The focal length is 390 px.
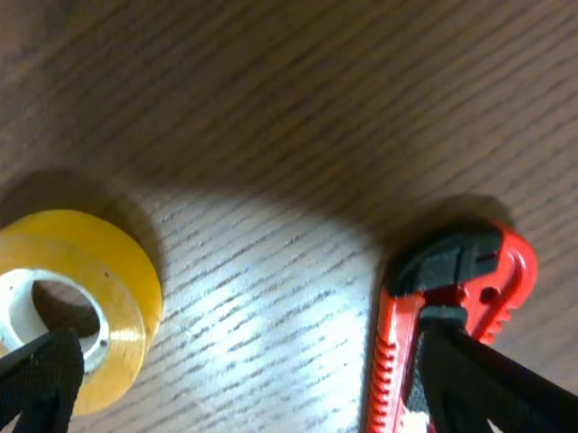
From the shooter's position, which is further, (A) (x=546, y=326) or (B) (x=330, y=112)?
(A) (x=546, y=326)

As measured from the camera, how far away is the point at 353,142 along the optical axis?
0.104m

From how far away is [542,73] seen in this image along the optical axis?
0.102m

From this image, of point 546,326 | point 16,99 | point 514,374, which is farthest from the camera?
point 546,326

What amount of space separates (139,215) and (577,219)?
12.1cm

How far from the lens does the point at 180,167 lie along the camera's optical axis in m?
0.103

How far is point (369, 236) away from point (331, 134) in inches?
1.22

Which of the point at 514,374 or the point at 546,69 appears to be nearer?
the point at 514,374

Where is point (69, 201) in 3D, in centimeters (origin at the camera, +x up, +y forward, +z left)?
(0.4, 10.4, 6.2)

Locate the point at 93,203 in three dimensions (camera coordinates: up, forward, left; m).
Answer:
(0.004, 0.105, 0.055)

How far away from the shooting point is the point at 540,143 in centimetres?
10.8

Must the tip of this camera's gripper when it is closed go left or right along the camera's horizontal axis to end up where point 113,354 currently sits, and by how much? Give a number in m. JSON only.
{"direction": "left", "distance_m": 0.036}

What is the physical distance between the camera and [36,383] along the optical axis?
74 mm

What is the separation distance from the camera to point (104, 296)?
0.308 ft

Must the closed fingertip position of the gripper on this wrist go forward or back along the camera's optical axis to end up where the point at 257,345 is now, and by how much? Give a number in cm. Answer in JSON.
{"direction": "forward", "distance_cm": 2.8}

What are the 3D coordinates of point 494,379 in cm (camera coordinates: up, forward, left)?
(-2.8, 7.0, -3.5)

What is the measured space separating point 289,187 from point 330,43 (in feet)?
0.122

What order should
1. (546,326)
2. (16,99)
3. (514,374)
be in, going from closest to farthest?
1. (514,374)
2. (16,99)
3. (546,326)

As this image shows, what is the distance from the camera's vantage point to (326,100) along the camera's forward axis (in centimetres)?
10.1

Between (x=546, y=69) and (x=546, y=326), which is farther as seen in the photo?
(x=546, y=326)

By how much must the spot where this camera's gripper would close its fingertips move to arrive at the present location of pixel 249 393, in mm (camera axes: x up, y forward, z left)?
(-24, 34, 3)

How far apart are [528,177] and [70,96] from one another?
12.3 cm

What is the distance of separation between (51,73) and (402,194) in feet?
0.321

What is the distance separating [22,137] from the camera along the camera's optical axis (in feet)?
0.322

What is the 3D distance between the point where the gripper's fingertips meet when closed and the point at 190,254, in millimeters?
34

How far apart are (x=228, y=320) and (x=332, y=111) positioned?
0.224 ft

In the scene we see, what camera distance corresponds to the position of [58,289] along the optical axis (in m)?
0.113
